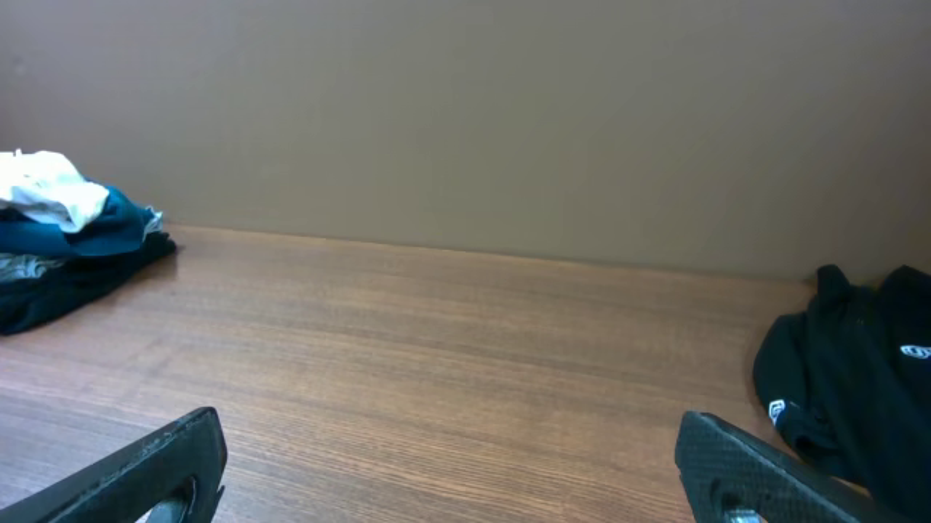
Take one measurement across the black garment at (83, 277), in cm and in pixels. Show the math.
Real size ≈ 5.0 cm
Edge pixels: (77, 259), (91, 300)
Apparent size = sqrt((91 - 77)^2 + (300 - 259)^2) = 43 px
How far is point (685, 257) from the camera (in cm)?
58.1
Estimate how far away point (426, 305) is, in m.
0.521
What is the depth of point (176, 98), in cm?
67.1
